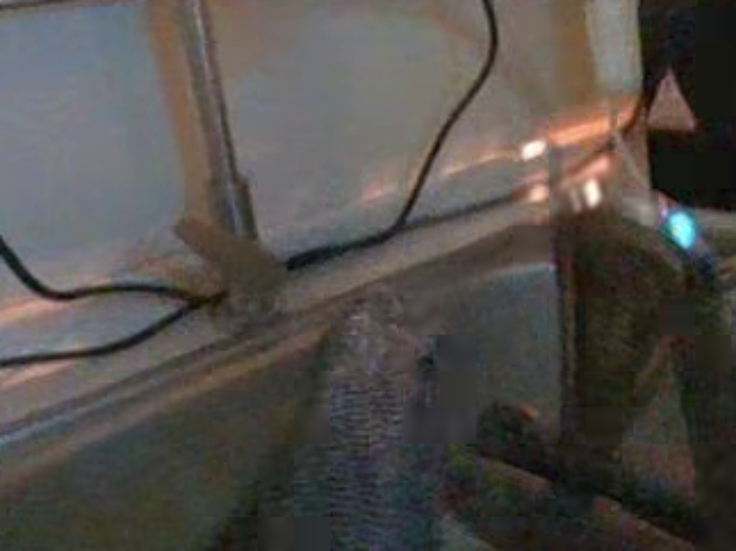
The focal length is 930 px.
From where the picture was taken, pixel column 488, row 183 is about 0.736 m away.
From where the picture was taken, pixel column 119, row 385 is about 0.520 m away.
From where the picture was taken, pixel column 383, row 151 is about 0.682 m away.
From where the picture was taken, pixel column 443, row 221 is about 0.702 m away.
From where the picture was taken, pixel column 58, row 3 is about 0.513 m away.
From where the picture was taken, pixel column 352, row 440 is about 0.074 m away.
